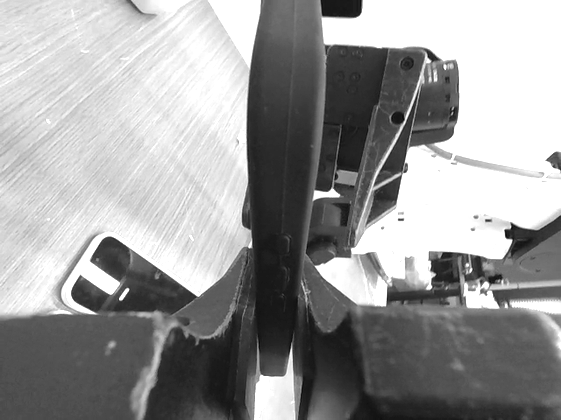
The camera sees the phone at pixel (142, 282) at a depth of 0.35m.
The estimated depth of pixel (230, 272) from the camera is 0.11m.
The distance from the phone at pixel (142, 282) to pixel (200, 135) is 0.22m.
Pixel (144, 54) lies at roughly 0.42m from the camera.
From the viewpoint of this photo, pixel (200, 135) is 0.48m away.
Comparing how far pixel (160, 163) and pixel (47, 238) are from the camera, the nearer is pixel (47, 238).
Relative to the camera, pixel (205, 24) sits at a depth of 0.54m.
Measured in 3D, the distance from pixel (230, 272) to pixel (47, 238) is 0.26m.
